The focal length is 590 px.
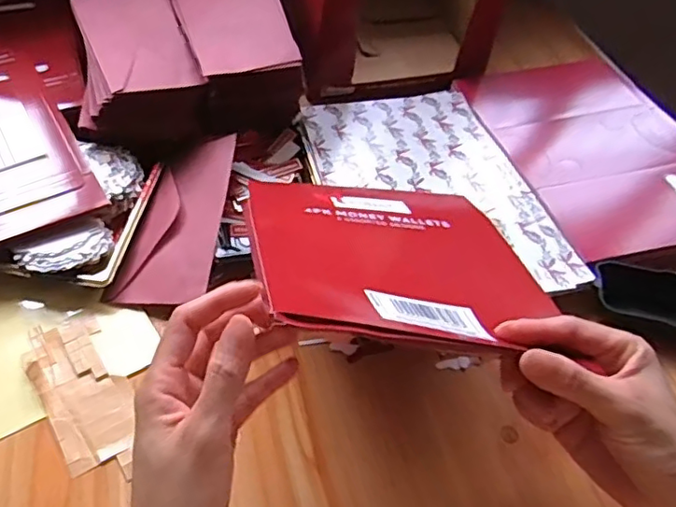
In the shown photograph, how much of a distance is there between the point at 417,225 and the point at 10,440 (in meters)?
0.34

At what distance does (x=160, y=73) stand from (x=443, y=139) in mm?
281

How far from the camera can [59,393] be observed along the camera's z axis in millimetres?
408

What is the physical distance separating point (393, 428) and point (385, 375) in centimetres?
4.0

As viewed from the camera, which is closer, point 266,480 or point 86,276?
point 266,480

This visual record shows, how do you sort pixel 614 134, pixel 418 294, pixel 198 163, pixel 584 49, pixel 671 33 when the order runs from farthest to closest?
pixel 671 33 → pixel 584 49 → pixel 614 134 → pixel 198 163 → pixel 418 294

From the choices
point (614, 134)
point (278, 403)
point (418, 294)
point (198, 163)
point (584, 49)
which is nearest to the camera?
point (418, 294)

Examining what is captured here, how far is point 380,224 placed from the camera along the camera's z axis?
45.2 centimetres

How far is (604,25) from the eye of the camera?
1.57 m

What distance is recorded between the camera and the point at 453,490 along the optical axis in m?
0.40

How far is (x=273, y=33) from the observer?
56.9 centimetres

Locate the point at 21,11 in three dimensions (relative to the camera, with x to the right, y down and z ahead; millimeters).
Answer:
(-376, -286, 658)

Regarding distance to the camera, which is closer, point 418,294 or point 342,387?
point 418,294

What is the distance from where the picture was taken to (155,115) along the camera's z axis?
0.55m

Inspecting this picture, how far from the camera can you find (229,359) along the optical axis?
0.910ft

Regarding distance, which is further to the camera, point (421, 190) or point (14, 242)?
point (421, 190)

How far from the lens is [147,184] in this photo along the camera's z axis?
0.53m

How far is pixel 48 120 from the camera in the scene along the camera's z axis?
1.762 feet

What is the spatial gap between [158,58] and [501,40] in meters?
0.43

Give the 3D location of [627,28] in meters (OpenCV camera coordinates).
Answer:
(0.683, -0.541, 1.548)

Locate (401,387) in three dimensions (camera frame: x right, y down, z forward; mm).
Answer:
(44, 100, 446)

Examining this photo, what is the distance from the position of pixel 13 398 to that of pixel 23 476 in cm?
6.3

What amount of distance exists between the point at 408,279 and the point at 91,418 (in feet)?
0.80
